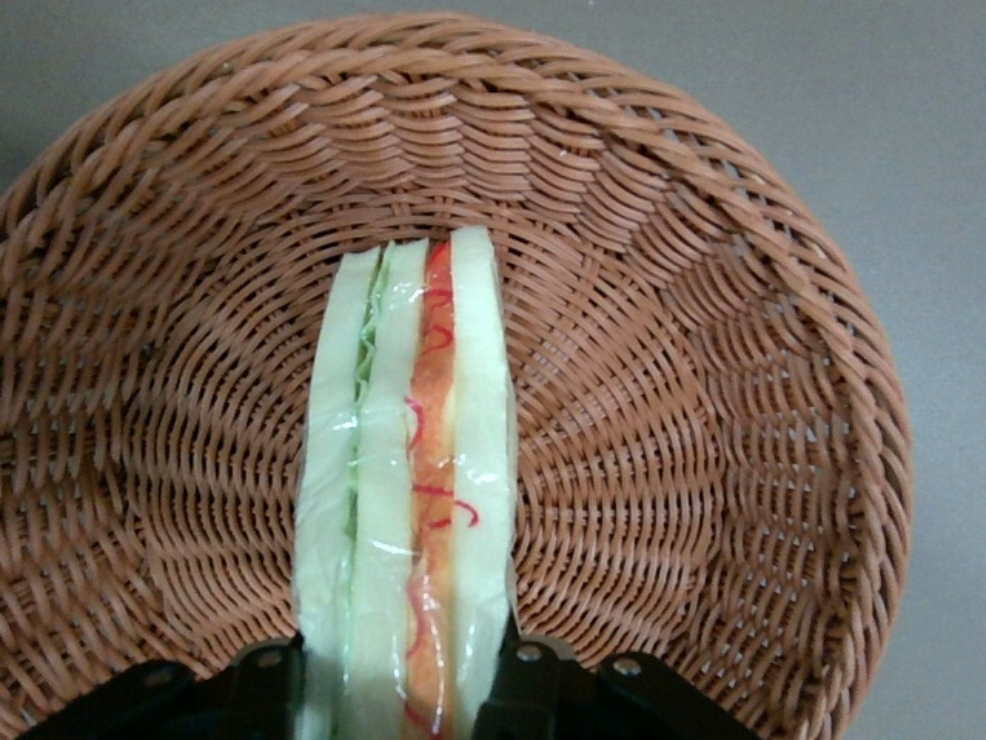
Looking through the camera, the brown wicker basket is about 214 millimetres away.
